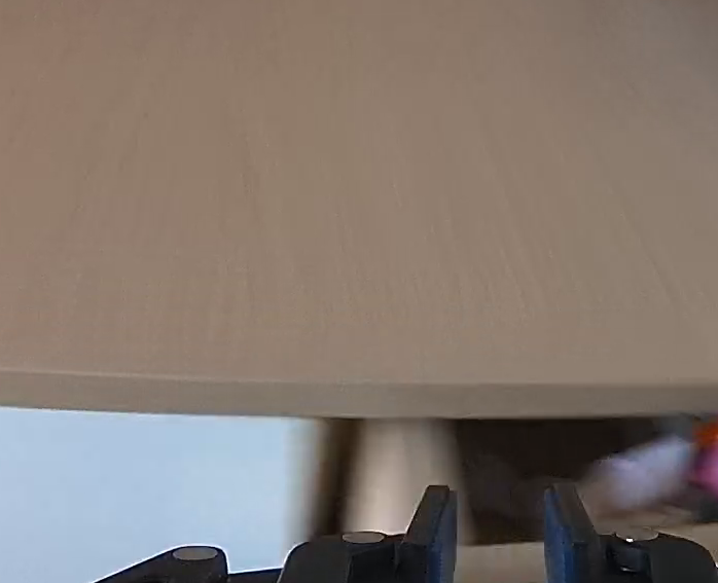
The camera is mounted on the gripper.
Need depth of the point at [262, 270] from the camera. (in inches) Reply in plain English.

Relative to the camera, the point at [262, 270] sits at a depth of 8.0in.

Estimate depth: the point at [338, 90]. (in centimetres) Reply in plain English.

In camera coordinates, the point at [338, 90] has a depth of 27.0cm.

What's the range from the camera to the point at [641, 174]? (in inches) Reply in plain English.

The camera is separated from the point at [641, 174] by 10.4in.

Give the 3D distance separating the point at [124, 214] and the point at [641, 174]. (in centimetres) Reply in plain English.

The estimated distance from the point at [641, 174] to the point at [124, 214] is 17.6cm.

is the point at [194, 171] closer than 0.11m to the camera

No.

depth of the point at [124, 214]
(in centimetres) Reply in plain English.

The estimated depth of the point at [124, 214] from the camera is 21.1cm.

